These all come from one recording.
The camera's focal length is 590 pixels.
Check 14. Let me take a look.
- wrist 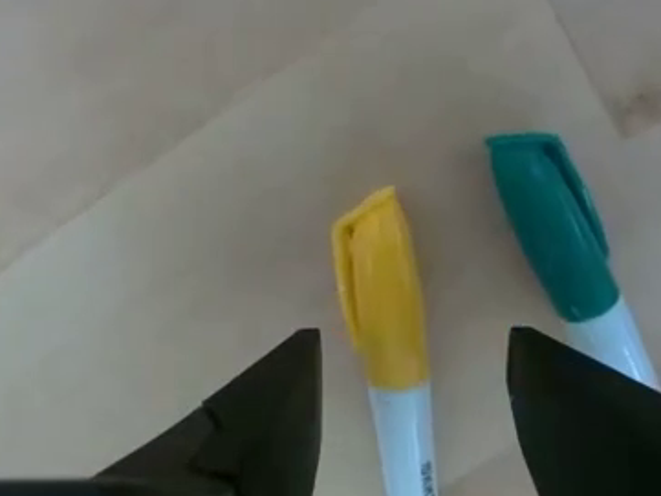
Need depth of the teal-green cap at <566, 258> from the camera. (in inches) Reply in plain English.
The distance from the camera to the teal-green cap at <566, 258> comes out to 4.3 inches.
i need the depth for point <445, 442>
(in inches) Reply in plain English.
Point <445, 442> is at a depth of 5.4 inches.
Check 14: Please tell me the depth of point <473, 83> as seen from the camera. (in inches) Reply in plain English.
The distance between the lens and point <473, 83> is 4.3 inches.
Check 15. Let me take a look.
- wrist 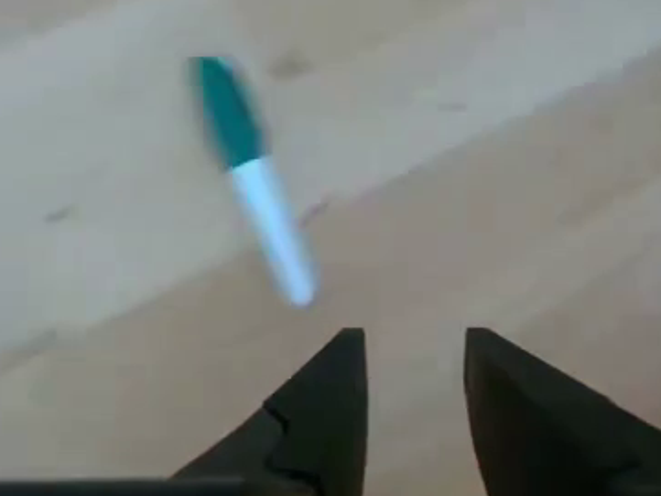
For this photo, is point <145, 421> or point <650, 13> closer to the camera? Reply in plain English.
In this photo, of point <145, 421> and point <650, 13>, the one closer to the camera is point <145, 421>.
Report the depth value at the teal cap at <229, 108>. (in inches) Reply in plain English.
The teal cap at <229, 108> sits 8.5 inches from the camera.
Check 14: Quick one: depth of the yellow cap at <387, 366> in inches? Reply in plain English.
The yellow cap at <387, 366> sits 4.7 inches from the camera.
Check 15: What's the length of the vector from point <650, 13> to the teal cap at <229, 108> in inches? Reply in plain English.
Measured in 3D, the distance from point <650, 13> to the teal cap at <229, 108> is 7.1 inches.
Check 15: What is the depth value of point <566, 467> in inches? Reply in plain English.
Measured from the camera, point <566, 467> is 2.5 inches away.
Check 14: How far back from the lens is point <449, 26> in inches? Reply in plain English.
The distance between the lens and point <449, 26> is 4.2 inches.
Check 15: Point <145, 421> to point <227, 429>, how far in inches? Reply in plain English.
Between point <145, 421> and point <227, 429>, the distance is 1.1 inches.
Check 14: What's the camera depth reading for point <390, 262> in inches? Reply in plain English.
Relative to the camera, point <390, 262> sits at a depth of 4.4 inches.
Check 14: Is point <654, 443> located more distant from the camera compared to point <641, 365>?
nope
